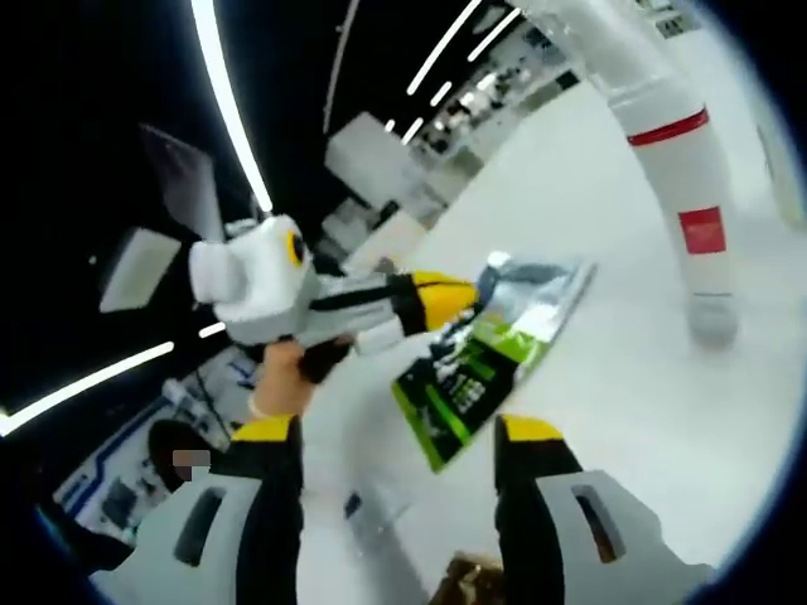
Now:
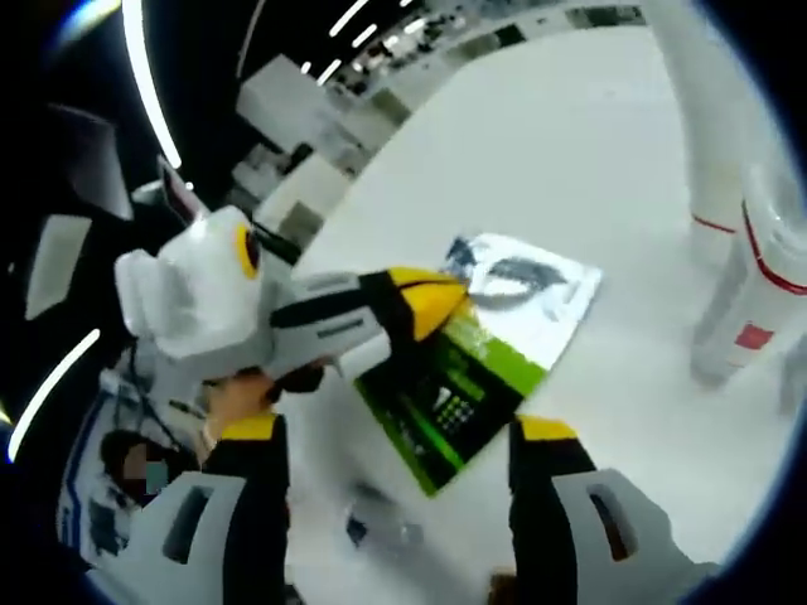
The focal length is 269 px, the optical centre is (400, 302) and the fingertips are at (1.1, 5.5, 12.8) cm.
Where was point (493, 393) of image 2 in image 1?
[502, 370]
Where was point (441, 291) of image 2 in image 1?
[456, 291]
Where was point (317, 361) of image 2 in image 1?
[341, 336]
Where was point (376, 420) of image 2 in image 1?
[400, 408]
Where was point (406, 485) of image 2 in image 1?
[416, 464]
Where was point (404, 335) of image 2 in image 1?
[416, 323]
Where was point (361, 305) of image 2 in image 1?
[383, 297]
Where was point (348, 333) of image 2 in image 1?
[369, 316]
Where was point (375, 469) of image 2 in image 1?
[391, 450]
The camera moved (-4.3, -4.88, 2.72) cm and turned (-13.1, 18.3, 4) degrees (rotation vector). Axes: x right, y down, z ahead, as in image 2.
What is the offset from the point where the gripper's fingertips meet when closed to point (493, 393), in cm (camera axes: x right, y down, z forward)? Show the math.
Same point in image 1: (502, 370)
Lens distortion: small
With the camera's turn undone = (502, 370) rotated by (13.1, -18.3, -4) degrees = (412, 301)
Parallax in y = 301 - 393 = -92 px
Pixels from centre = 301 - 302 = -1 px
Depth = (focal length * move down - pixels from centre * move ahead) / parallax = (269 * (-4.88) - (-1) * 2.72) / (-92) = (-1312.72 - (-2.72)) / (-92) = -1310 / (-92) = 14.2 cm
Right of the camera ≈ 5.4 cm
Down from the camera ≈ 5.2 cm
From the fingertips = (right, down, depth) - fingertips = (5.4, 5.2, 14.2) - (1.1, 5.5, 12.8) = (4.3, -0.3, 1.4) cm
Would the fingertips close on that exact spot? maybe
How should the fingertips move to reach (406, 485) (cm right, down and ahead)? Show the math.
Same point in image 1: (416, 464)
Lens distortion: too large to triangulate
Depth by eye ≈ 14.2 cm
Right of the camera ≈ 0.4 cm
Down from the camera ≈ 11.7 cm
From the fingertips = (right, down, depth) - fingertips = (0.4, 11.7, 14.2) - (1.1, 5.5, 12.8) = (-0.7, 6.2, 1.4) cm
Would the fingertips close on that exact spot? no
